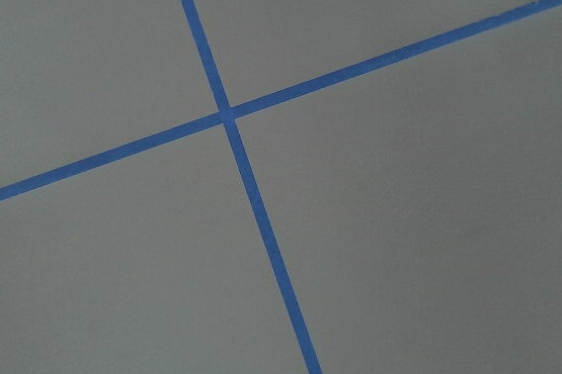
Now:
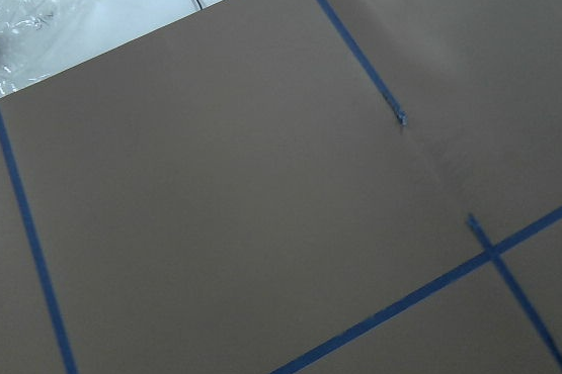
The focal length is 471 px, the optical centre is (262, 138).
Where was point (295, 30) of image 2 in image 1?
out of view
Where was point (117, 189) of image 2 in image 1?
out of view
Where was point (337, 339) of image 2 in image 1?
[486, 24]
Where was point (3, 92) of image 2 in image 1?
out of view
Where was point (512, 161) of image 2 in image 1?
out of view
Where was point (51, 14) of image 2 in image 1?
out of view
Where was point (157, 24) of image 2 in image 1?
out of view
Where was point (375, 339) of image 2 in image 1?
[529, 30]
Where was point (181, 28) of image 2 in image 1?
out of view
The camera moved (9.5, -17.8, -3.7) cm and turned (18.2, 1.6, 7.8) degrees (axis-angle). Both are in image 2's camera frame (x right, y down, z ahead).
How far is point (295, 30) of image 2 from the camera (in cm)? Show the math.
Same point in image 1: out of view, so can't triangulate
Estimated depth: about 56.5 cm
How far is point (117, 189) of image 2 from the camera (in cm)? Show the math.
Same point in image 1: out of view, so can't triangulate
Estimated depth: about 49.8 cm
